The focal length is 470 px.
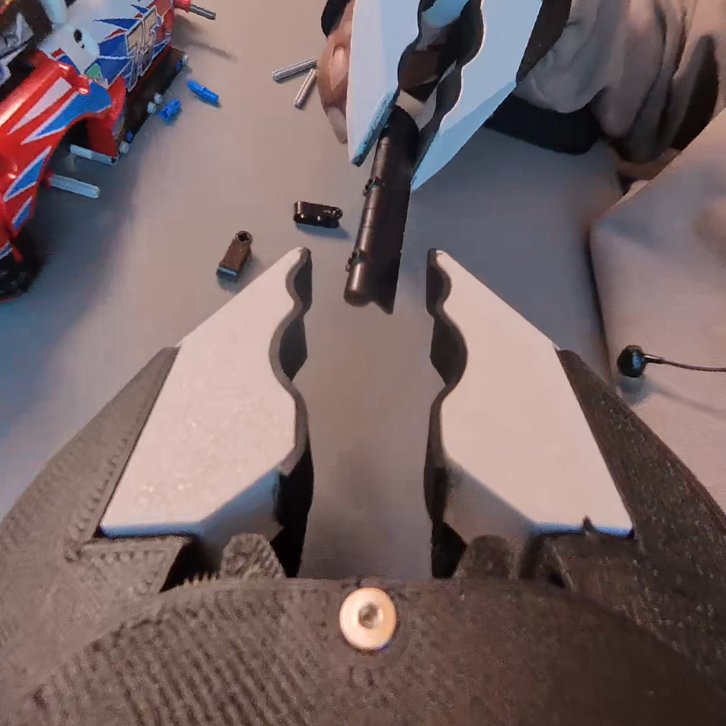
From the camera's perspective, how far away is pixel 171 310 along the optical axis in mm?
178

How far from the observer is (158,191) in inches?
7.80

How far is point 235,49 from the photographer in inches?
10.23

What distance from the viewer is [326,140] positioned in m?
0.250

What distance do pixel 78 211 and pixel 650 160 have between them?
0.393m

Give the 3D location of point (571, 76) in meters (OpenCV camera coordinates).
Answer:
(0.136, -0.190, 0.279)

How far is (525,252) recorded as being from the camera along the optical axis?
0.865ft

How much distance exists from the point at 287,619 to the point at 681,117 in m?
0.412

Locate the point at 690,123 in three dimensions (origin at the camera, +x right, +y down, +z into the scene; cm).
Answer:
(23.8, -17.7, 31.4)

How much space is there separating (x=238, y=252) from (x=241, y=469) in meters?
0.136

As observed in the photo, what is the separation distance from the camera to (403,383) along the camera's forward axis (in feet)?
0.651

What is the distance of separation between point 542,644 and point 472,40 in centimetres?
19.7

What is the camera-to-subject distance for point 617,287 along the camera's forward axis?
0.247 m

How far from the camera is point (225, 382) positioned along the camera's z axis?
87 millimetres

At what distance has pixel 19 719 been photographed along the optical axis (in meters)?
0.049

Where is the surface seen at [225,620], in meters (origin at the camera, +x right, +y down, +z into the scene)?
(-0.015, 0.026, 0.055)
